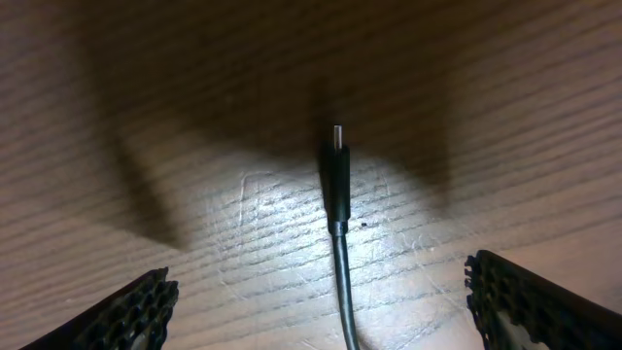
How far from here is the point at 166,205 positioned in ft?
0.335

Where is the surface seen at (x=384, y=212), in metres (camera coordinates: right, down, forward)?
(0.026, 0.013, 0.106)

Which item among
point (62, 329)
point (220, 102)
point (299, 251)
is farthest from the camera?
point (299, 251)

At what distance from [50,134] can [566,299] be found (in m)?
0.135

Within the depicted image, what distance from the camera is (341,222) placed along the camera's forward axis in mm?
100

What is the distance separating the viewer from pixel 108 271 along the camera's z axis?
0.366 feet

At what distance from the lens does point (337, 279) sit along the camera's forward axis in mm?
115

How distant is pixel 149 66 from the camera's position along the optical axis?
8.5 centimetres

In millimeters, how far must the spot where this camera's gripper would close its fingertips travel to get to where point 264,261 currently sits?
23

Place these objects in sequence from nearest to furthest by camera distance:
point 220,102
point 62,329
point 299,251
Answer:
1. point 62,329
2. point 220,102
3. point 299,251

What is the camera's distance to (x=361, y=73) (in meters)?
0.088

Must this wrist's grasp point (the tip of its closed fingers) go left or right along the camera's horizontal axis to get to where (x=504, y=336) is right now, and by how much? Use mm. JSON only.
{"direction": "right", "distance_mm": 45}

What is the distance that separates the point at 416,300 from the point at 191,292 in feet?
0.281

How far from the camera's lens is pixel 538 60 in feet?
0.291

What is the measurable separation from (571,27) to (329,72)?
67mm

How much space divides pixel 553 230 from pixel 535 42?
67mm

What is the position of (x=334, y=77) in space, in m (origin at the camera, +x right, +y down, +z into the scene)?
(0.008, -0.027, 0.088)

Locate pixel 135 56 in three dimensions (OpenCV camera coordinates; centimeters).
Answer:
(-4.6, -3.1, 8.4)

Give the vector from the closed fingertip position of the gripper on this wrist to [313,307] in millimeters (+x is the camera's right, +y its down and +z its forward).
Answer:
(2, 17, 27)

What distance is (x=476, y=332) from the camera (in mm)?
82

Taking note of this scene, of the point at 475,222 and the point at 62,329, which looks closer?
the point at 62,329

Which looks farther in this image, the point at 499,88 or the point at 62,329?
the point at 499,88

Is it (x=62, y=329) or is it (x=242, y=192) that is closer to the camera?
(x=62, y=329)

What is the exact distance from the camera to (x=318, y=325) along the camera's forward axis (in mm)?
126

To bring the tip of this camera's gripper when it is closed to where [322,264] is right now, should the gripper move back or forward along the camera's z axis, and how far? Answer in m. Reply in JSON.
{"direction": "forward", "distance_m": 0.019}
